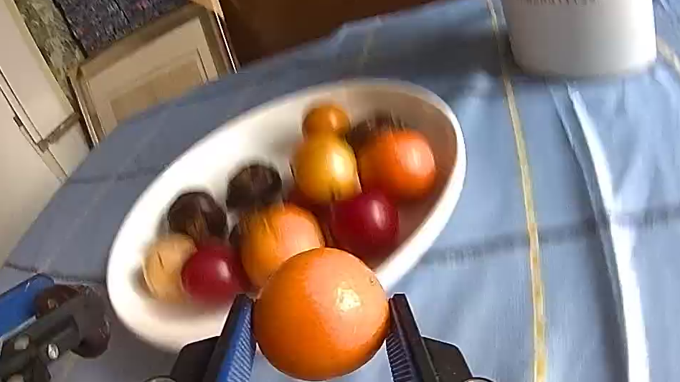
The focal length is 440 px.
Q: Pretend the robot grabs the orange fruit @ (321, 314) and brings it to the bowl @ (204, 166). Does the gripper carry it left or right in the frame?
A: Left
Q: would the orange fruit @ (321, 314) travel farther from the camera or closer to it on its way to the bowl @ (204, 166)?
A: Farther
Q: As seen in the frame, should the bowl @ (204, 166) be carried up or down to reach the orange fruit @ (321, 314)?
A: Down
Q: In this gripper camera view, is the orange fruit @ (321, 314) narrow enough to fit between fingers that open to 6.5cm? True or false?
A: True
